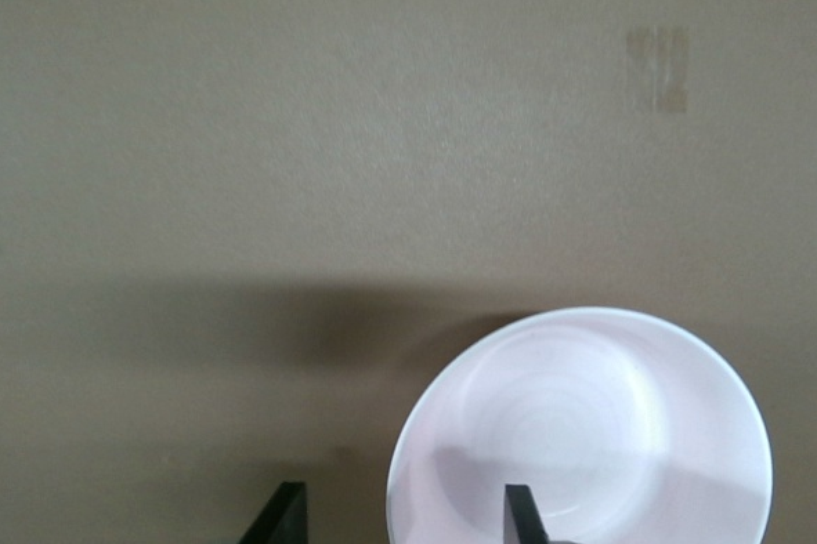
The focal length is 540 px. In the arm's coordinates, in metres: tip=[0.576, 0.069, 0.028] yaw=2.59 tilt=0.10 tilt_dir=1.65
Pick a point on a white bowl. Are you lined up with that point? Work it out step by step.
White bowl: pixel (604, 408)
Going straight down, the gripper lands at: (404, 509)
Error right in the image ≈ 0.075 m
Error up in the image ≈ 0.016 m
Image right, in the arm's axes = (cos(yaw), sin(yaw)) = (cos(2.59), sin(2.59)) = (-0.852, 0.524)
Image up, in the arm's axes = (-sin(yaw), cos(yaw)) = (-0.524, -0.852)
Move = error right × image right + error up × image up = 0.075 × (-0.852, 0.524) + 0.016 × (-0.524, -0.852) = (-0.072, 0.026) m
New position = tip + move = (0.576, 0.069) + (-0.072, 0.026) = (0.504, 0.095) m
Distance to move = √((-0.072)² + 0.026²) = 0.077 m
Lined up (within 0.02 m)? 0.077 ≥ 0.02, so no
